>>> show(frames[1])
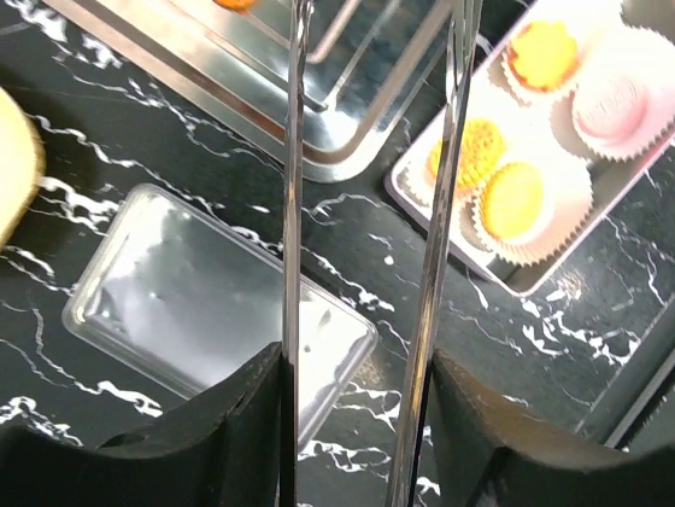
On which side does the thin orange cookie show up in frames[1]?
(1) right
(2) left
(1)
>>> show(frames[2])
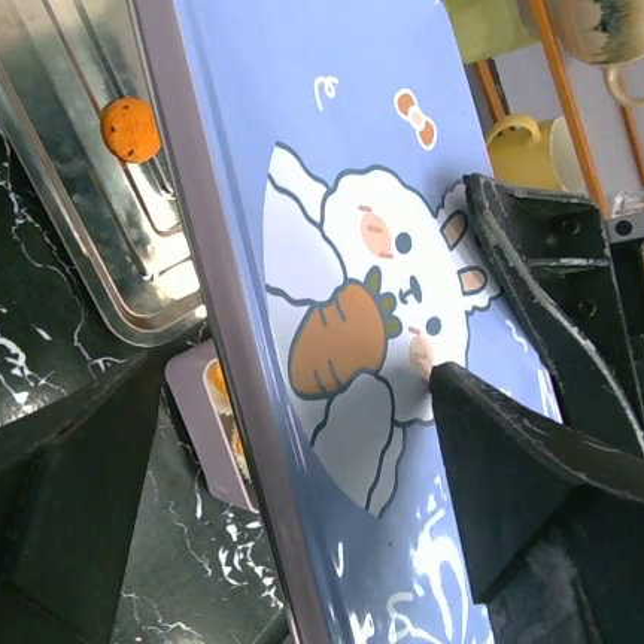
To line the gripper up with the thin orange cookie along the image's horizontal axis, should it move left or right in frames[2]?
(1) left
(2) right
(1)
